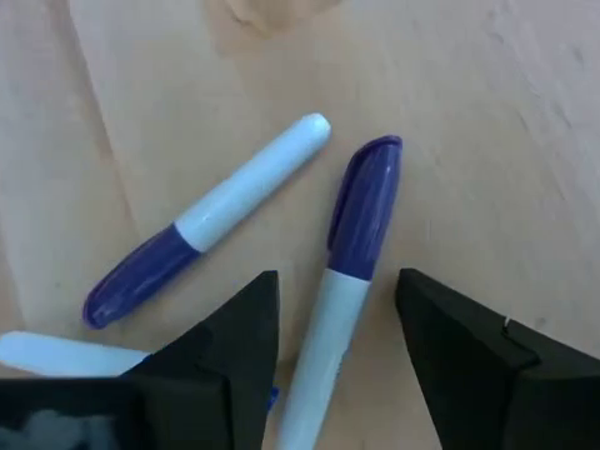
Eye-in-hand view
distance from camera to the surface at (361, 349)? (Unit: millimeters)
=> 104 mm
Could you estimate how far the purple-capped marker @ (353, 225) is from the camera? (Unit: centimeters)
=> 9.8 cm
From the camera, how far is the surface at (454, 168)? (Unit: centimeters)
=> 10.3 cm
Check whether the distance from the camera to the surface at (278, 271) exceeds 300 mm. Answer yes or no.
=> no
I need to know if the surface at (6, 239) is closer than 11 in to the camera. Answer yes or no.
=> yes
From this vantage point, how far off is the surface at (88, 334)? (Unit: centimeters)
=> 11.9 cm
